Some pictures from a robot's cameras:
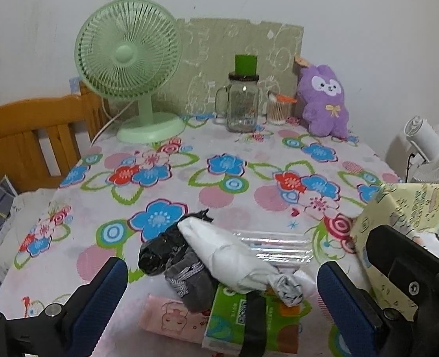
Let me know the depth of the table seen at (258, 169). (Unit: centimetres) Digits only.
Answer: 43.5
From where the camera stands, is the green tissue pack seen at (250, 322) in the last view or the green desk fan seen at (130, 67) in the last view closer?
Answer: green tissue pack
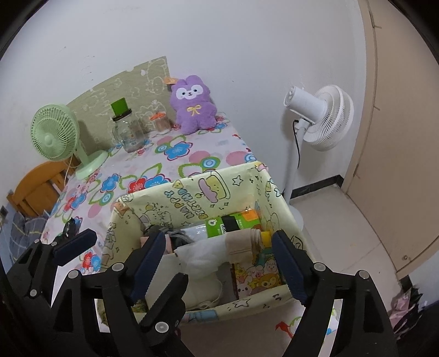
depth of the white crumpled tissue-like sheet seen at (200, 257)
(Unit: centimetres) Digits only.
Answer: 15.8
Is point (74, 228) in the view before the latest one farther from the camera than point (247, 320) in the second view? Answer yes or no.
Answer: yes
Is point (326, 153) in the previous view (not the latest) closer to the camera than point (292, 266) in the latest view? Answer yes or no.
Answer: no
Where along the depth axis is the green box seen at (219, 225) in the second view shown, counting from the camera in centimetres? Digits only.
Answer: 22.0
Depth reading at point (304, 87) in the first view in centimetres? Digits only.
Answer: 58.3
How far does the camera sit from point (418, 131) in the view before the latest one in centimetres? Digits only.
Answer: 56.6
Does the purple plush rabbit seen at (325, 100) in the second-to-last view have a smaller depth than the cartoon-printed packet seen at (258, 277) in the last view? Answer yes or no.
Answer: no
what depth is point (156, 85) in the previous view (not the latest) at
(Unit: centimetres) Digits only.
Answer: 45.1
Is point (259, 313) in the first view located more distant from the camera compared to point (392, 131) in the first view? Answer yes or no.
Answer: no
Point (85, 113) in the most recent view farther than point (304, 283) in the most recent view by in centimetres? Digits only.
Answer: 42.1
